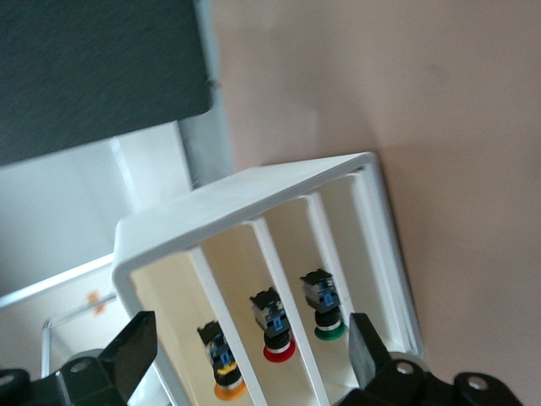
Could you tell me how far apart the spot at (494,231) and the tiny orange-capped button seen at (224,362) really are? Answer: That's roughly 11.0 inches.
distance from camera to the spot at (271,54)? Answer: The spot at (271,54) sits about 19.2 inches away.
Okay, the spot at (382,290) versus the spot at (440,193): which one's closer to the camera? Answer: The spot at (440,193), it seems.
